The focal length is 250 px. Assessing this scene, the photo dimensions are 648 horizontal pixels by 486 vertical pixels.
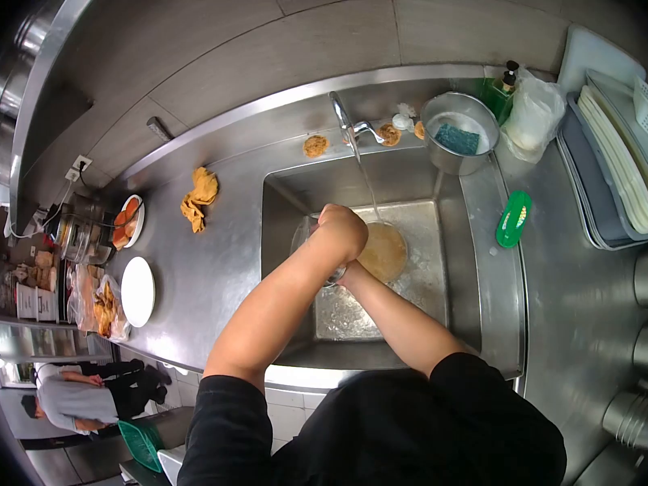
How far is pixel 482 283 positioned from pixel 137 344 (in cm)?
120.6

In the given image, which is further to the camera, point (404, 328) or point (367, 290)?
point (367, 290)

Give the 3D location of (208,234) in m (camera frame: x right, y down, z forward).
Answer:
(-0.351, -0.025, 0.698)

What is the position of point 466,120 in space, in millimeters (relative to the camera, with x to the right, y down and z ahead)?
(344, -302, 480)

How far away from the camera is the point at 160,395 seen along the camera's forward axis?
1722 millimetres

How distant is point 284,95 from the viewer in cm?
51.7

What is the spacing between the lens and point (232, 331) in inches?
11.19

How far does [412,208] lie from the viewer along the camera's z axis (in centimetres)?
88.0

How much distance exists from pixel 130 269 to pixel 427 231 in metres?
1.119

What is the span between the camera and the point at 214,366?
0.262 metres

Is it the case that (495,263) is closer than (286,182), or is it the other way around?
(495,263)

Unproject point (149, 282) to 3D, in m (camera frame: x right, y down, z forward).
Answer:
(-0.590, 0.131, 0.678)

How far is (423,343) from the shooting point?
1.194 ft

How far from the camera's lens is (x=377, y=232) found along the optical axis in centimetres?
77.7

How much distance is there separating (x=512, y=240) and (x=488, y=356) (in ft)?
0.840

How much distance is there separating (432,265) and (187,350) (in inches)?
34.59

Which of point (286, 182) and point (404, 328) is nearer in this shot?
point (404, 328)

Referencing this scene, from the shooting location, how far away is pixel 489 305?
0.436 m

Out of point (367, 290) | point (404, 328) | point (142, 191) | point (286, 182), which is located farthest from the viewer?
point (142, 191)

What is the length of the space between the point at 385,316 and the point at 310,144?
483 mm

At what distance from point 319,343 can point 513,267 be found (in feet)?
2.363

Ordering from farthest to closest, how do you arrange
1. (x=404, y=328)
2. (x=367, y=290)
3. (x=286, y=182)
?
(x=286, y=182), (x=367, y=290), (x=404, y=328)

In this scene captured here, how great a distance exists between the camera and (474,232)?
0.475 m
